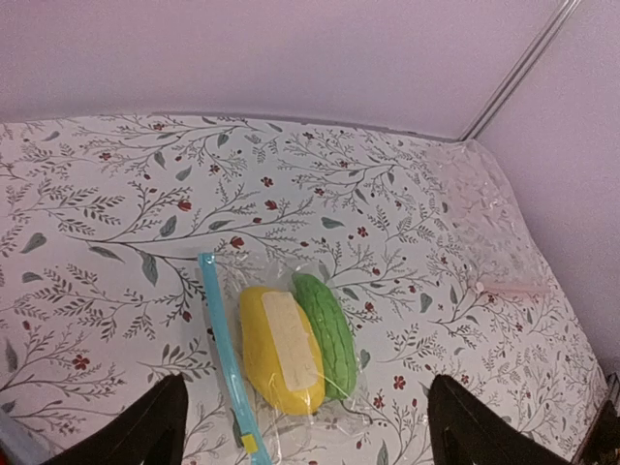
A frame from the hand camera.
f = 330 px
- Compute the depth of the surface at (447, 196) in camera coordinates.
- roughly 23 in
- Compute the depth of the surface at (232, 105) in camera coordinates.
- roughly 20 in
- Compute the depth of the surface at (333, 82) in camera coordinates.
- roughly 21 in
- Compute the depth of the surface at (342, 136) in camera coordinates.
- roughly 22 in
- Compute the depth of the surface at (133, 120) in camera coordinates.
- roughly 16 in
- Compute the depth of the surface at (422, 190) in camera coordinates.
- roughly 22 in
